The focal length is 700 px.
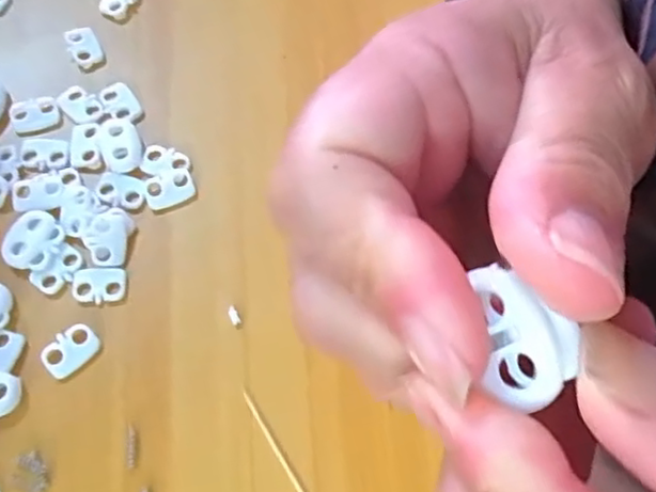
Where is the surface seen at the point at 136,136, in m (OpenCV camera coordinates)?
(-0.073, -0.042, 0.265)

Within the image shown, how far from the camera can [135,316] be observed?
0.24 metres

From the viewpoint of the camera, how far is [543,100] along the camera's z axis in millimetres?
128

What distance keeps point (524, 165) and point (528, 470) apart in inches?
1.84

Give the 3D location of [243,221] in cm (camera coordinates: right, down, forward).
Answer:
(-3.1, -0.9, 25.7)

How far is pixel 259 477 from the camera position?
0.23 m

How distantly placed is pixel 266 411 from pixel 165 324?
0.05 m

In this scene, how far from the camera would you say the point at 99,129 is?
26.6 cm

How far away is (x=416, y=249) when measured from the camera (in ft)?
0.33

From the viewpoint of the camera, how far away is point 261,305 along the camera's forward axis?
9.66 inches

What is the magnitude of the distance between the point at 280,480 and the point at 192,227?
94mm

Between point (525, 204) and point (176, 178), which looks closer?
point (525, 204)

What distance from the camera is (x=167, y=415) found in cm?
23.0

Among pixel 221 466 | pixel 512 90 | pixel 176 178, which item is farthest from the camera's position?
pixel 176 178

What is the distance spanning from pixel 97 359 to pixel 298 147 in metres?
0.15

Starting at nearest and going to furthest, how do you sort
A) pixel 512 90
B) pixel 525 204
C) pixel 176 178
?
pixel 525 204
pixel 512 90
pixel 176 178

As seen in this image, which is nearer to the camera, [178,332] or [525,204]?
[525,204]

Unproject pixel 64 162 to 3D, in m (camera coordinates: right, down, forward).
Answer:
(-0.100, -0.032, 0.262)

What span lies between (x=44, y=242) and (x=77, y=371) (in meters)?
0.05

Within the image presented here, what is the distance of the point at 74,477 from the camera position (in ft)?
0.73

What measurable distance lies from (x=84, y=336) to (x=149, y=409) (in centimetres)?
3.4

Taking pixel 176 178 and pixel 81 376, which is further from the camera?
pixel 176 178

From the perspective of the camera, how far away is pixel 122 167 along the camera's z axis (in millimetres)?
262
